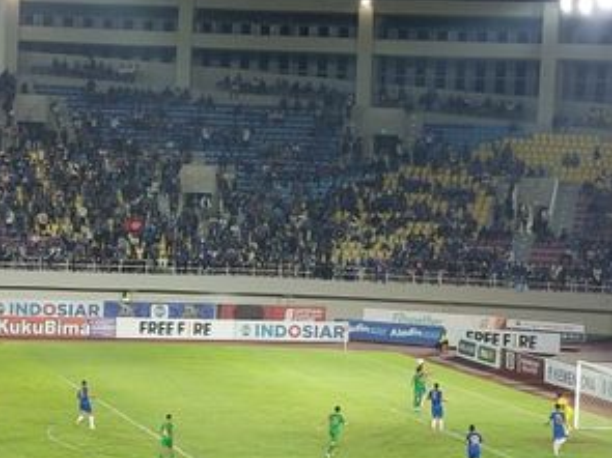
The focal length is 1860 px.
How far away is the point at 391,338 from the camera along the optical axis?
74.0 meters

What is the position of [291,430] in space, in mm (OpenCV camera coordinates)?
(-387, 5365, 49472)

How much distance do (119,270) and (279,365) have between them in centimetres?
1384

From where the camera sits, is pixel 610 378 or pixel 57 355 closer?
pixel 610 378

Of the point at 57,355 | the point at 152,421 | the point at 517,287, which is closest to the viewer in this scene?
the point at 152,421

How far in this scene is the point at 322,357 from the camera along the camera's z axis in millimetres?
68917

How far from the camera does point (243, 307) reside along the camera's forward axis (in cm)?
7304

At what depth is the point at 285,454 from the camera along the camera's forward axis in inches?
1784

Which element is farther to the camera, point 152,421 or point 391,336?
point 391,336

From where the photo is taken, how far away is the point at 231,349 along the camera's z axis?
7012cm

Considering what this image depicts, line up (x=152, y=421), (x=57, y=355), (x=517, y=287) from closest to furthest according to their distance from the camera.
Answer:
1. (x=152, y=421)
2. (x=57, y=355)
3. (x=517, y=287)

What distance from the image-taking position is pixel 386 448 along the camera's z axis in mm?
47002

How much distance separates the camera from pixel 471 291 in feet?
254

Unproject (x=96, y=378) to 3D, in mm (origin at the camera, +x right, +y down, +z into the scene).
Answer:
(-6666, 4752, 58991)

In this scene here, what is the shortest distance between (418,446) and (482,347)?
21.1m

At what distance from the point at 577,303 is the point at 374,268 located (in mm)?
8674

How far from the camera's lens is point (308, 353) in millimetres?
70286

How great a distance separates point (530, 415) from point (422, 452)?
9128mm

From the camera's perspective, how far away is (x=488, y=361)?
223ft

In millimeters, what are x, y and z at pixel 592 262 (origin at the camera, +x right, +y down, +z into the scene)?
(12213, 1421, 79558)

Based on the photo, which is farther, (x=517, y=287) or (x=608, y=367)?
(x=517, y=287)

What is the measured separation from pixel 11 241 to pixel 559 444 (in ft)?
116

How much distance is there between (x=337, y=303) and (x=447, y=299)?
15.0 feet
